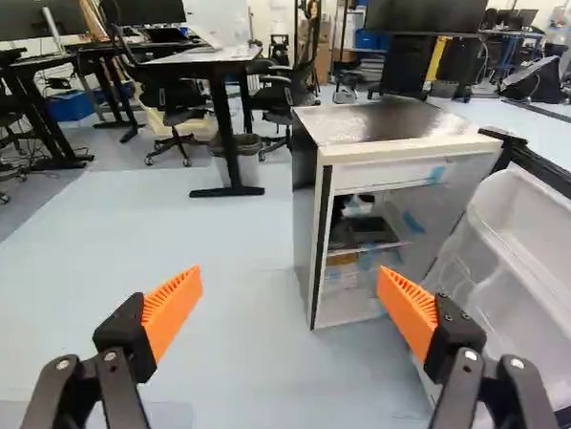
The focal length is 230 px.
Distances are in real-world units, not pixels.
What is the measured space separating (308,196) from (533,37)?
6665 millimetres

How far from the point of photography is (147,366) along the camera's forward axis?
11.5 cm

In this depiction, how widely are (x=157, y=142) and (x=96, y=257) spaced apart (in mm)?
1560

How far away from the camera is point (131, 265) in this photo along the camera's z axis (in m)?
1.265

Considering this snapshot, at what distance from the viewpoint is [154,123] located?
2.664 m

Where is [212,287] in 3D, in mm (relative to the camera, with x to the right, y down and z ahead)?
(-364, 363, 1138)

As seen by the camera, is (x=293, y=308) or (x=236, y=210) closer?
(x=293, y=308)

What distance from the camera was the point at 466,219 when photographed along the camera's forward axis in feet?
1.912

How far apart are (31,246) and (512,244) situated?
90.31 inches

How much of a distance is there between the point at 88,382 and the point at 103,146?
3.367 meters

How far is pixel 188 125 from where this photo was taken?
2.656 meters

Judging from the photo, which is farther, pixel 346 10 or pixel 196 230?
pixel 346 10

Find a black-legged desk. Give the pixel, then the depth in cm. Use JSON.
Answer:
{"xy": [225, 126], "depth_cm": 131.5}

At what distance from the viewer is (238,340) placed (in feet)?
3.062

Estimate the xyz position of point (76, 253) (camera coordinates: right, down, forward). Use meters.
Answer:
(-1.232, 0.232, 1.351)

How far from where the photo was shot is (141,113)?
3.486 metres

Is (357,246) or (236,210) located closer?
(357,246)

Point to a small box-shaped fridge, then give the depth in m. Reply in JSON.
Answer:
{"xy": [377, 124], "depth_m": 0.608}

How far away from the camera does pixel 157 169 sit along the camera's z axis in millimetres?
2138
